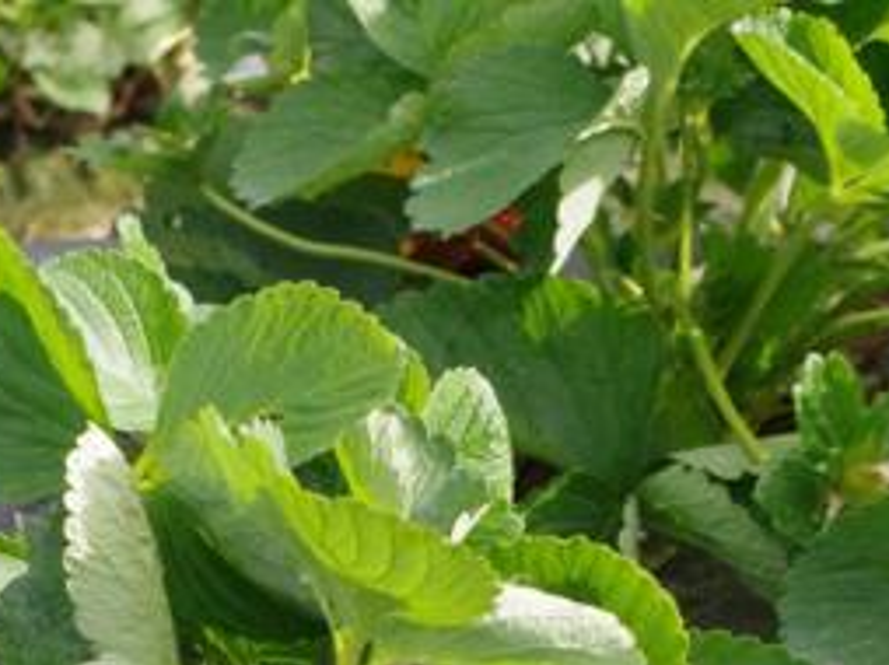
<question>If I'm looking through this camera, how far away is the plant stem at (320, 243)?
1) 0.2m
2) 0.4m
3) 1.3m
4) 0.7m</question>
<answer>3</answer>
<question>If I'm looking through this camera, how far away is the point at (582, 495)?
1) 2.5m
2) 1.2m</question>
<answer>2</answer>
<question>If I'm looking through this camera, how far away is the point at (106, 512)?
1) 0.5m
2) 1.0m</question>
<answer>2</answer>
<question>If I'm looking through this camera, how far away is the point at (369, 15)?
1) 1.2m
2) 5.4m
3) 2.6m
4) 0.6m</question>
<answer>1</answer>
